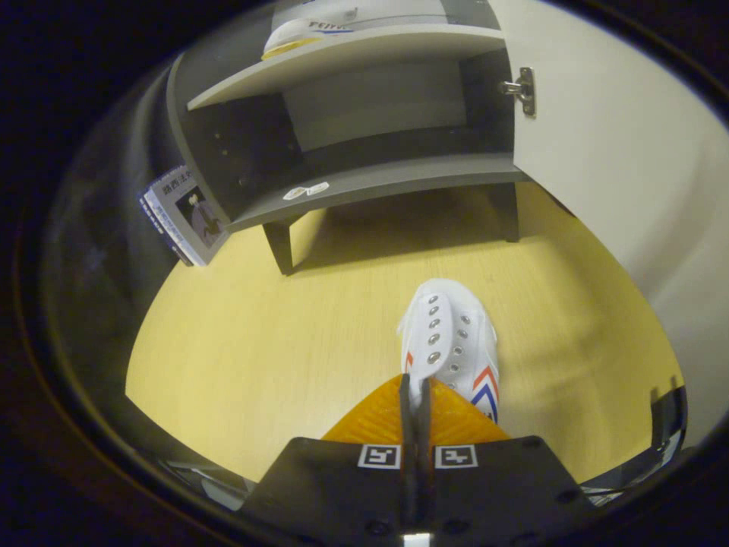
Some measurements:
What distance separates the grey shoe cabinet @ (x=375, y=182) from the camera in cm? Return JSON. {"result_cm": 22.4}
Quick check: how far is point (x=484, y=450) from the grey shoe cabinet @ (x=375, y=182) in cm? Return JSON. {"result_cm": 24.0}
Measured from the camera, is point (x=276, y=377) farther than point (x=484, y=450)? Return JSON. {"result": true}
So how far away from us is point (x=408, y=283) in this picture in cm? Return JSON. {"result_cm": 28.1}
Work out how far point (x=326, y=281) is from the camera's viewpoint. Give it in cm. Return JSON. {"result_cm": 32.2}
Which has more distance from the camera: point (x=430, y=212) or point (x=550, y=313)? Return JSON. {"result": "point (x=430, y=212)"}
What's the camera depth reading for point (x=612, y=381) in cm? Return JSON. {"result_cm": 11.7}
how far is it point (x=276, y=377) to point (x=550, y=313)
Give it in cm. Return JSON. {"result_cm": 30.5}
